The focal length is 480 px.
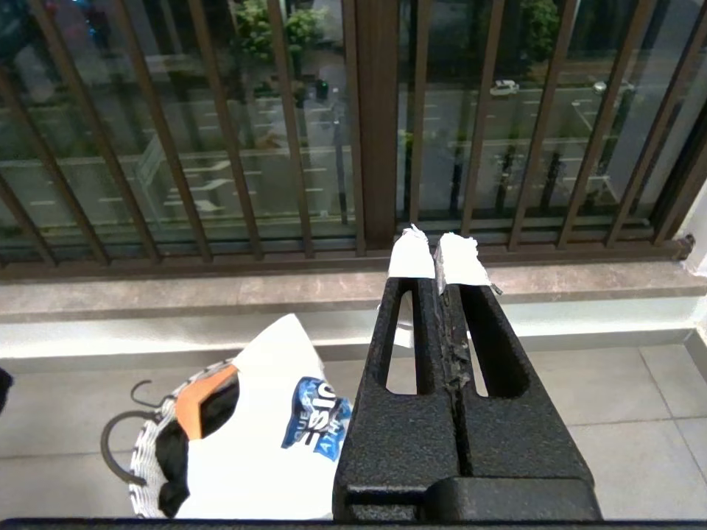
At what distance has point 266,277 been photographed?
1.201 m

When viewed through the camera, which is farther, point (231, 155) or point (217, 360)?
point (217, 360)

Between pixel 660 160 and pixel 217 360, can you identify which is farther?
pixel 217 360

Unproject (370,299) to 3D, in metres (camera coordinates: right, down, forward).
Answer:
(0.041, 0.080, 1.140)

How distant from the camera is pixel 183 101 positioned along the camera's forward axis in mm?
937

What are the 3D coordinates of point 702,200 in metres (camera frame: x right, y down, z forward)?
(0.810, -0.150, 1.039)

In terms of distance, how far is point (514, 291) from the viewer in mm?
1116

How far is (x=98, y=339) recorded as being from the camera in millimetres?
1288

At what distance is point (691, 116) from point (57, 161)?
1326 mm

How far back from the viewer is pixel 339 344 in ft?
4.224

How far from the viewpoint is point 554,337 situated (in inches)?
49.00

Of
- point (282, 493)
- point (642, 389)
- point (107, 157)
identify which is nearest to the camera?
point (282, 493)

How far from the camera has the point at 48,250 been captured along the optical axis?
118.7 cm

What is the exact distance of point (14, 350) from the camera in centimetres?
132.2

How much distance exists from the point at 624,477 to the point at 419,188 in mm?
816

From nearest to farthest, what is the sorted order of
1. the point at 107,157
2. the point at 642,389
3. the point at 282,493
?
1. the point at 282,493
2. the point at 107,157
3. the point at 642,389

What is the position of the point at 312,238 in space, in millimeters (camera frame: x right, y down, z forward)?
(-98, -68, 1189)

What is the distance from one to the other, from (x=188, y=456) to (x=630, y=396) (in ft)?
3.444

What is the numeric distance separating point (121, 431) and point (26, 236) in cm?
51.3

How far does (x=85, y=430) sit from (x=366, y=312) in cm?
75.6

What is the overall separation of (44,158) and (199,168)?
0.295 m

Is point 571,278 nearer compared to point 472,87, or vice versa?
point 472,87

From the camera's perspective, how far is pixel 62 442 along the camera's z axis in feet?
4.009
